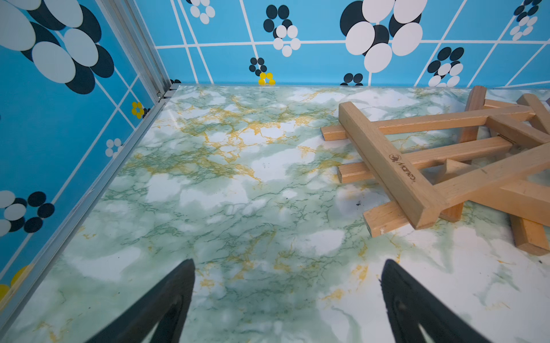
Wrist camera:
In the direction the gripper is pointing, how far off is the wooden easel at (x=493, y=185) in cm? ~9.3 centimeters
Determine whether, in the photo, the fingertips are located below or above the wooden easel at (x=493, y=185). below
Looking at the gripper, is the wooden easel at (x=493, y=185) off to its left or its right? right
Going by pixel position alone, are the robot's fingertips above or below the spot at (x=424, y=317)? above
